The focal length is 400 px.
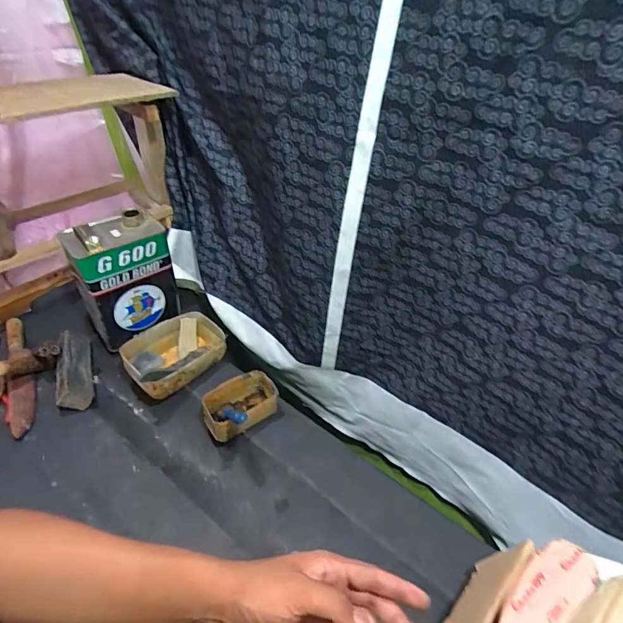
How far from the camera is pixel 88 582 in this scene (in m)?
0.33

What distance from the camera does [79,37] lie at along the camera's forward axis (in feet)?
3.10

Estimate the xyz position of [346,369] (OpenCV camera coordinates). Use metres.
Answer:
(0.079, 0.132, 0.894)

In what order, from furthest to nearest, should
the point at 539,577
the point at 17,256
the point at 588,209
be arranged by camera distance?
the point at 17,256
the point at 588,209
the point at 539,577

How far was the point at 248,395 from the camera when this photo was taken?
74.7 cm

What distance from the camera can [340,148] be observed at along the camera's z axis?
61.8 cm

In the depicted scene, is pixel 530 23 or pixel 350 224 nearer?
pixel 530 23

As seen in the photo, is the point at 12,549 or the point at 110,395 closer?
the point at 12,549

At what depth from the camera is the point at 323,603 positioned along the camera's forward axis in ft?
0.99

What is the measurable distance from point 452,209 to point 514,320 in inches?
7.73

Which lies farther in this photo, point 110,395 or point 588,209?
point 110,395

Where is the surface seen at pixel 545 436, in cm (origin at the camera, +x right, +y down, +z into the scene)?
(39.2, 20.9, 66.2)

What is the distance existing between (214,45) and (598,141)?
24.90 inches

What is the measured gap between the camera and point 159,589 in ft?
1.07

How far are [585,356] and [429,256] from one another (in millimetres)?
267

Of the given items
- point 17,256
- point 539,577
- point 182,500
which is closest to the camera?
point 539,577

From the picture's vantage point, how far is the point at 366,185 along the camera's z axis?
24.43 inches

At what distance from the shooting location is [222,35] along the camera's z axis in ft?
2.26

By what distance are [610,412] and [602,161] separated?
0.36 meters

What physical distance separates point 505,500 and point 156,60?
1.17 m

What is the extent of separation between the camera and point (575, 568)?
0.41 meters

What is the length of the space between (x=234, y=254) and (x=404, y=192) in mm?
493

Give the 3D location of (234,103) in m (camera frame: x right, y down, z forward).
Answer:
(-0.142, -0.383, 0.731)
